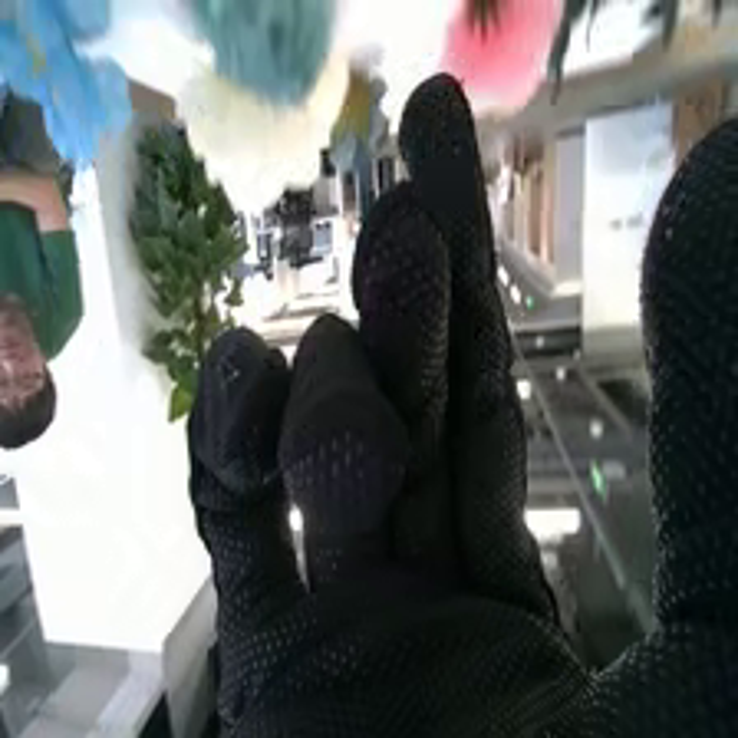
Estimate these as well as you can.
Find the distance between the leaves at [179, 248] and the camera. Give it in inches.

116.1 inches.

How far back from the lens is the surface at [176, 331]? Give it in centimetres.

312.8 centimetres.

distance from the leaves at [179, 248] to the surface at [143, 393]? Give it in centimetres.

76.3 centimetres.

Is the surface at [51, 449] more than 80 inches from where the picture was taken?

Yes.

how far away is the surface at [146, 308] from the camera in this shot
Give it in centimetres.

302.6 centimetres.

